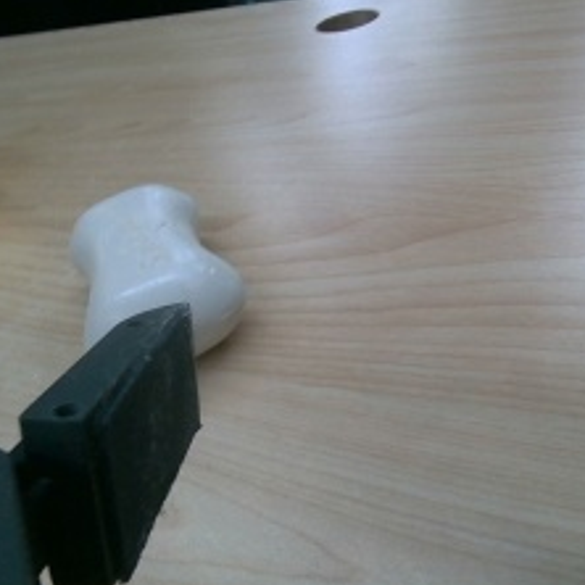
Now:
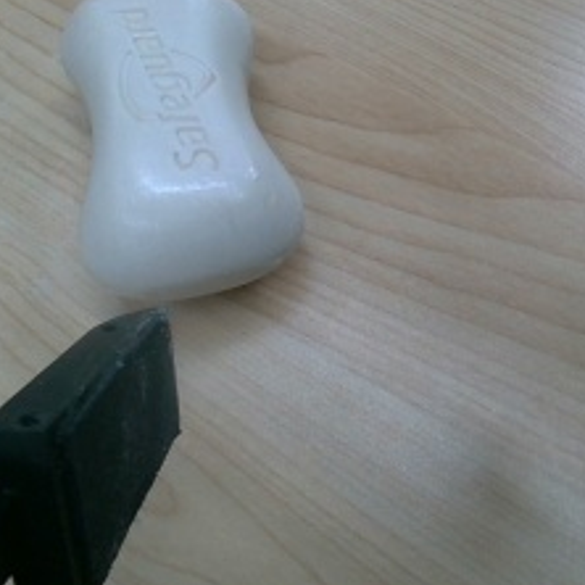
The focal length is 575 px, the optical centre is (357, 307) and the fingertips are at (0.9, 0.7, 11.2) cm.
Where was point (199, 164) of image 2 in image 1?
[157, 265]
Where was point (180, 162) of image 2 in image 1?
[144, 267]
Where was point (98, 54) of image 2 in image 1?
[89, 235]
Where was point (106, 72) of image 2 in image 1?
[94, 242]
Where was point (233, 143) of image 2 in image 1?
[178, 247]
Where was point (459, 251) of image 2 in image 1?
[378, 287]
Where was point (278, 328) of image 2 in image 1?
[245, 375]
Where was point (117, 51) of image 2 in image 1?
[100, 229]
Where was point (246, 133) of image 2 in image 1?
[189, 243]
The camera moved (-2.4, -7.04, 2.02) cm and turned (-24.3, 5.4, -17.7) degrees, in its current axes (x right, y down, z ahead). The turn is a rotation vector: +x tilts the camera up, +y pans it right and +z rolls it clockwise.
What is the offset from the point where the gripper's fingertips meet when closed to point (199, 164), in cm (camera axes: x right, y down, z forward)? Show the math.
Same point in image 1: (157, 265)
Lens distortion: small
Without the rotation = (157, 265) rotated by (24.3, -5.4, 17.7) degrees = (125, -95)
Disparity in y = -95 - 164 = -259 px
Pixels from centre = -95 - 307 = -402 px
Depth = (focal length * move down - pixels from centre * move ahead) / disparity = (575 * (-7.04) - (-402) * 2.02) / (-259) = (-4048 - (-812.04)) / (-259) = -3235.96 / (-259) = 12.5 cm
Right of the camera = (x - centre x) * depth / focal length = (199 - 357) * 12.5 / 575 = -3.4 cm
Down from the camera = (y - centre y) * depth / focal length = (164 - 307) * 12.5 / 575 = -3.1 cm
Offset = (right, down, depth) - fingertips = (-3.4, -3.1, 12.5) - (0.9, 0.7, 11.2) = (-4.3, -3.8, 1.3) cm
Between the fingers? no
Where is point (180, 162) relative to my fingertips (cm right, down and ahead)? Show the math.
Same point in image 1: (144, 267)
Lens distortion: small
Without the rotation = (144, 267) rotated by (24.3, -5.4, 17.7) degrees = (109, -98)
Disparity in y = -98 - 162 = -260 px
Pixels from centre = -98 - 307 = -405 px
Depth = (focal length * move down - pixels from centre * move ahead) / disparity = (575 * (-7.04) - (-405) * 2.02) / (-260) = (-4048 - (-818.1)) / (-260) = -3229.9 / (-260) = 12.4 cm
Right of the camera = (x - centre x) * depth / focal length = (180 - 357) * 12.4 / 575 = -3.8 cm
Down from the camera = (y - centre y) * depth / focal length = (162 - 307) * 12.4 / 575 = -3.1 cm
Offset = (right, down, depth) - fingertips = (-3.8, -3.1, 12.4) - (0.9, 0.7, 11.2) = (-4.7, -3.8, 1.2) cm
Between the fingers? no
